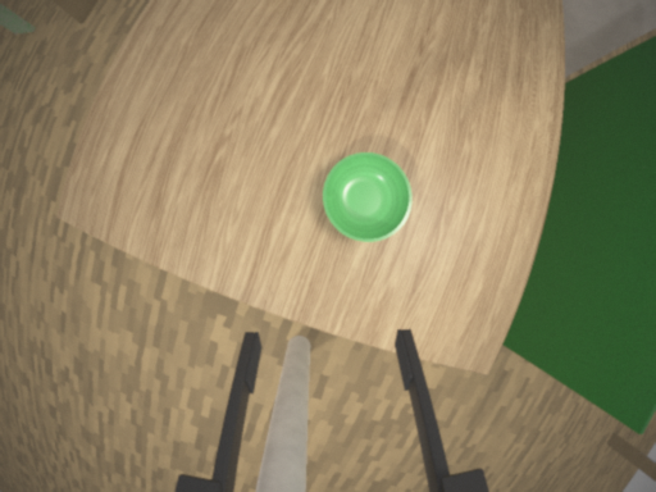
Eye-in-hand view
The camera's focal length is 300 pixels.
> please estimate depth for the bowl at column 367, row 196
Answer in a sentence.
The bowl at column 367, row 196 lies at roughly 317 mm from the camera.
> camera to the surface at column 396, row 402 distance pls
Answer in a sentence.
Measured from the camera, the surface at column 396, row 402 is 1187 mm away.
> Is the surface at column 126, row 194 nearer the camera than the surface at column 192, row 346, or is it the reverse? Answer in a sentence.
Weighing the surface at column 126, row 194 against the surface at column 192, row 346 for camera distance, the nearer is the surface at column 126, row 194.
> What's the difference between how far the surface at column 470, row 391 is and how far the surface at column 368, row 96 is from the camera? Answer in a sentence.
The offset in depth of the surface at column 470, row 391 relative to the surface at column 368, row 96 is 888 mm.
